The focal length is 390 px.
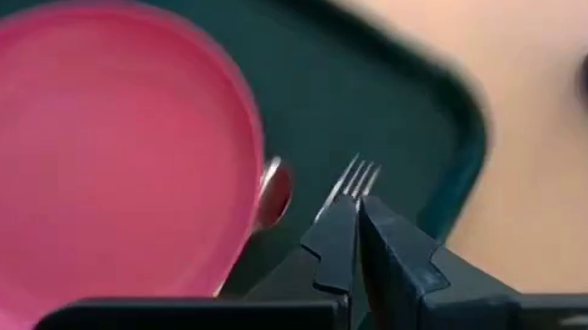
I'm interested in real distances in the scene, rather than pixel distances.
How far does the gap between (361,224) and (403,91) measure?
0.879ft

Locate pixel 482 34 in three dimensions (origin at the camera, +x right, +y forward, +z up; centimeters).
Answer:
(17.9, 35.7, 12.4)

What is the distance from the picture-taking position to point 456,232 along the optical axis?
0.322 m

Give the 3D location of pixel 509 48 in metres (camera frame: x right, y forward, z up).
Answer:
(0.205, 0.354, 0.111)

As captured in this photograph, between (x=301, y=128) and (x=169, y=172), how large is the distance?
108 mm

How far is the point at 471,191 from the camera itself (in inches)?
12.41

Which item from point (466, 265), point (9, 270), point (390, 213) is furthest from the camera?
point (9, 270)

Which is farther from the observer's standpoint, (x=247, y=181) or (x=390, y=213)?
(x=247, y=181)

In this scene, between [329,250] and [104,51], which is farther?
[104,51]

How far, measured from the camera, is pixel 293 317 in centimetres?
3.5

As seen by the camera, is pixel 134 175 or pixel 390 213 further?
pixel 134 175

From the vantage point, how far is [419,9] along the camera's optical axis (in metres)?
0.360

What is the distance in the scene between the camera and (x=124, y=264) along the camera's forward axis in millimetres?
297

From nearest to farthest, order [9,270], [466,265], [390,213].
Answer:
[466,265]
[390,213]
[9,270]

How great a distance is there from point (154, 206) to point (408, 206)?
19.8cm

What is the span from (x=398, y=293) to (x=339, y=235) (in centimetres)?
1.6

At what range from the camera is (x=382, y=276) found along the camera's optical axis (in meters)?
0.081

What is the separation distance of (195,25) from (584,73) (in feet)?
1.193

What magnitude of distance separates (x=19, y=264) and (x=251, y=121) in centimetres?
19.2

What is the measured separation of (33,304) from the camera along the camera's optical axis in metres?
0.287

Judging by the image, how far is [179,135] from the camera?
0.314 metres

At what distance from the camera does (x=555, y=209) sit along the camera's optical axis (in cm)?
32.8

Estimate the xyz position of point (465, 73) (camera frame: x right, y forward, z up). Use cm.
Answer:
(15.7, 34.8, 8.5)
